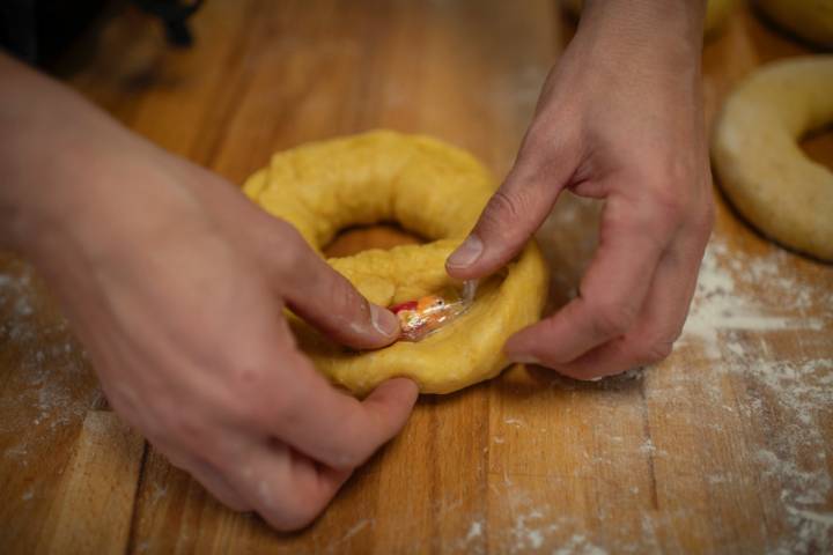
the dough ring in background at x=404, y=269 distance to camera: 20 inches
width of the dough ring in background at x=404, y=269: 6 inches
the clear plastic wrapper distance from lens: 20 inches
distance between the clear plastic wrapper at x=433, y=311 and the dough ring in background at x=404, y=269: 1 inch
